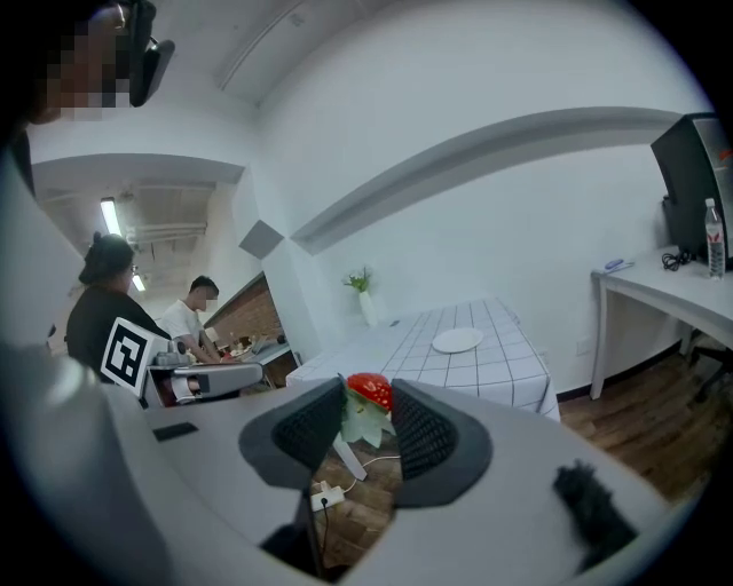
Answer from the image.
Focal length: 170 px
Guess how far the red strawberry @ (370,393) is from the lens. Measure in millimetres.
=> 107 mm.
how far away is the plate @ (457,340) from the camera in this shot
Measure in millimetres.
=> 464 mm.
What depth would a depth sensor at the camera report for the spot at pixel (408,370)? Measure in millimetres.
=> 425 mm.
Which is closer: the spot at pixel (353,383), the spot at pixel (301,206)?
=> The spot at pixel (353,383).
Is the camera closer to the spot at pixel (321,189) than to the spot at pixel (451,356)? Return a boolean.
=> False
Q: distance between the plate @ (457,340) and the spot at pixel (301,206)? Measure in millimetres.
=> 1030 mm.
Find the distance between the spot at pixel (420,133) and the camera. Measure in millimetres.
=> 558 mm.
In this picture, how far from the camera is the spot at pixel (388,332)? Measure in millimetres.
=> 764 mm.
